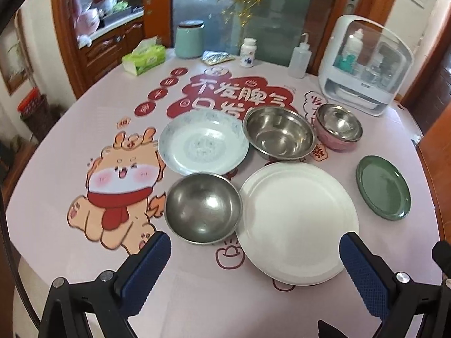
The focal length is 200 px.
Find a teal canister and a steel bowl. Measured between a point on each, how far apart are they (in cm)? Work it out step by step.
Teal canister: at (189, 33), depth ≈ 53.2 cm
Steel bowl: at (204, 206), depth ≈ 29.4 cm
Offset across the image ≈ 54.8 cm
Depth offset = 53.2 − 29.4 = 23.8 cm
Straight-line distance = √(offset across the image² + depth offset²) = √(54.8² + 23.8²) = 59.7 cm
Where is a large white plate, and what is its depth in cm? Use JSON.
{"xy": [298, 212], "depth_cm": 34.8}
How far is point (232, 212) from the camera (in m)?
0.283
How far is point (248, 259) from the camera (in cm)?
29.2
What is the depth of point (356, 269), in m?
0.086
